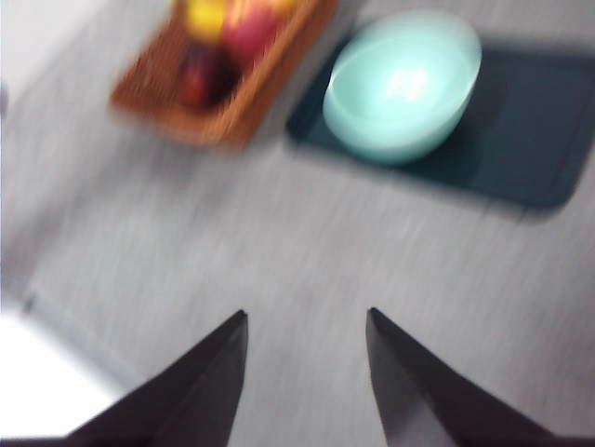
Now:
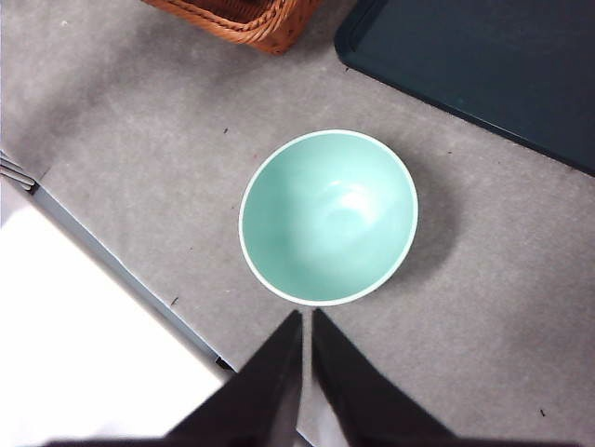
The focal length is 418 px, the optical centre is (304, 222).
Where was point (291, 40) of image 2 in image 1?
[244, 140]
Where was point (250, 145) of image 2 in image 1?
[216, 230]
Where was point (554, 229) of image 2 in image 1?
[487, 258]
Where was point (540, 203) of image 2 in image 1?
[470, 238]
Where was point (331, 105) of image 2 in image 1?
[283, 187]
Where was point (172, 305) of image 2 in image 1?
hidden
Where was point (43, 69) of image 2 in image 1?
[30, 196]
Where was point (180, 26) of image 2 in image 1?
[152, 144]
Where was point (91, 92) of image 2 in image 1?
[73, 208]
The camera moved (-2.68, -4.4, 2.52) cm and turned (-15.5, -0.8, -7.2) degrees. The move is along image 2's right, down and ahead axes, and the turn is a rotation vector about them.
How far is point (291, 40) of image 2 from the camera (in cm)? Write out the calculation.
Same point in image 1: (244, 140)
Lens distortion: small
With the camera's turn undone = (244, 140) rotated by (15.5, 0.8, 7.2) degrees = (264, 6)
Parallax in y = 6 − 40 = -34 px
Pixels from centre = 6 − 222 = -216 px
Depth = (focal length × move down − pixels from centre × move ahead) / parallax = (418 × (-4.4) − (-216) × 2.52) / (-34) = (-1839.2 − (-544.32)) / (-34) = -1294.88 / (-34) = 38.1 cm
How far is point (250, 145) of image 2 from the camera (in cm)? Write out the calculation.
Same point in image 1: (216, 230)
Lens distortion: small
With the camera's turn undone = (216, 230) rotated by (15.5, 0.8, 7.2) degrees = (226, 104)
Parallax in y = 104 − 145 = -41 px
Pixels from centre = 104 − 222 = -118 px
Depth = (focal length × move down − pixels from centre × move ahead) / parallax = (418 × (-4.4) − (-118) × 2.52) / (-41) = (-1839.2 − (-297.36)) / (-41) = -1541.84 / (-41) = 37.6 cm
